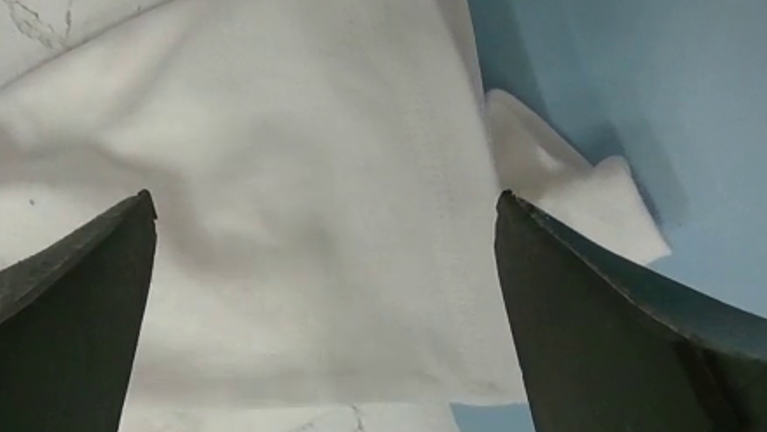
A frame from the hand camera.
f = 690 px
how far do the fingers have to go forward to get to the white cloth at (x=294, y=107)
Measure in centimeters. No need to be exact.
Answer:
5 cm
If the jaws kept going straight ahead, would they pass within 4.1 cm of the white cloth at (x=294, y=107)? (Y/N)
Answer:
Y
